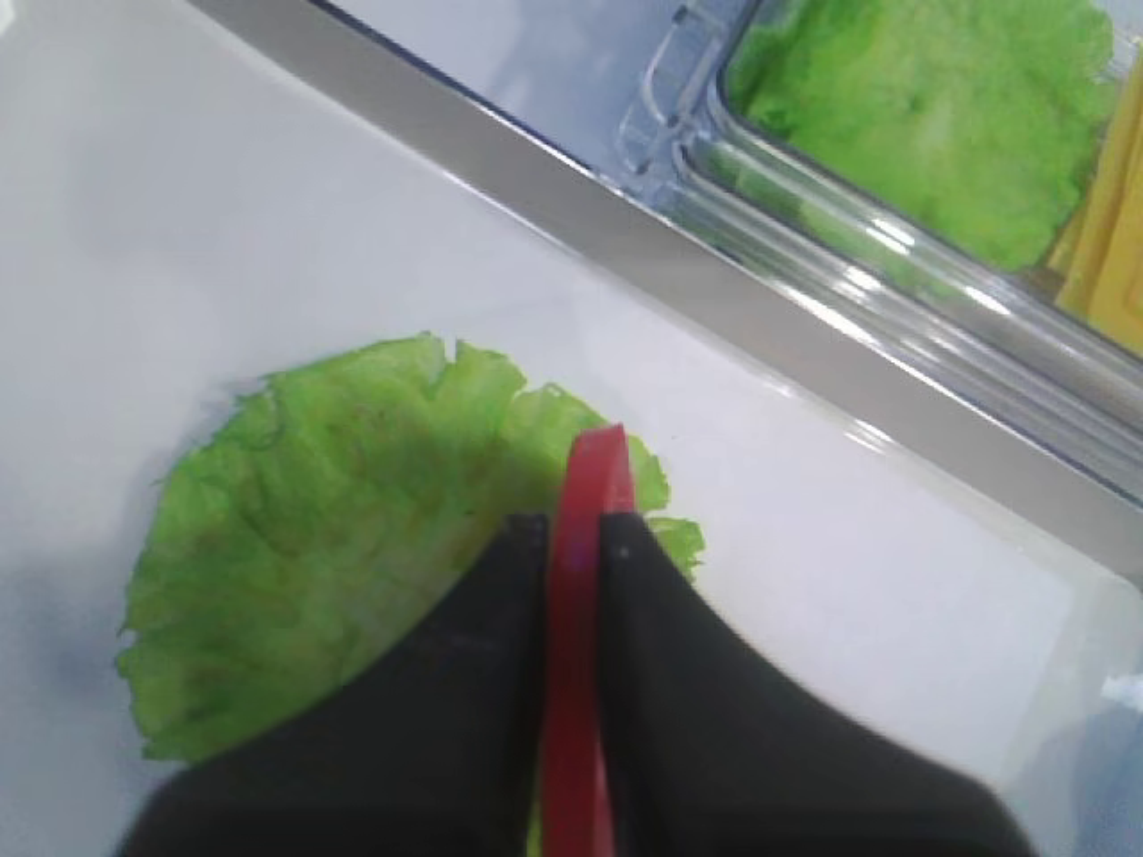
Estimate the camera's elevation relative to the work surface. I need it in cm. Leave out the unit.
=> 20.9
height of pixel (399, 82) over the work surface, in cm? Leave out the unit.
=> 2.0
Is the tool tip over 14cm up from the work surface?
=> No.
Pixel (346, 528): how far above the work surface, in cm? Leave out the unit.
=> 2.0
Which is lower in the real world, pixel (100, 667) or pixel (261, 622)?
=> pixel (100, 667)
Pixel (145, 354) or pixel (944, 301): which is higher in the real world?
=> pixel (944, 301)
